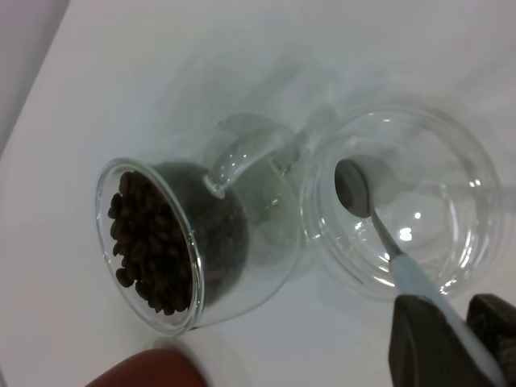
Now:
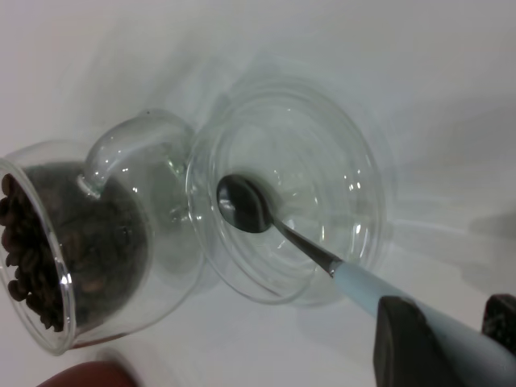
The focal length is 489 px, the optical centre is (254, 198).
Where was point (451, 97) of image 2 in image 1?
out of view
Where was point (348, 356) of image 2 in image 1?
hidden
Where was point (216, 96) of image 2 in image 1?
[315, 105]
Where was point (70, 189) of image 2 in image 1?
[193, 186]
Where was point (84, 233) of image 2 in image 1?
[208, 226]
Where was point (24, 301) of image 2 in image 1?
[133, 287]
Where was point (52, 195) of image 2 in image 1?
[183, 192]
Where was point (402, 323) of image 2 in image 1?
on the gripper
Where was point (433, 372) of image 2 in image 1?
on the gripper
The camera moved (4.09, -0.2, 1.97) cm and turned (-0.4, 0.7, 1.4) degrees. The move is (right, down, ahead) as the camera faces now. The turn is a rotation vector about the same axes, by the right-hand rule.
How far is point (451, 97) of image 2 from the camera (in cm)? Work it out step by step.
In image 1: out of view, so can't triangulate
Depth: about 14.3 cm
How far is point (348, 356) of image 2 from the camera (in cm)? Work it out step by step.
In image 1: hidden, so can't triangulate
Depth: about 19.5 cm
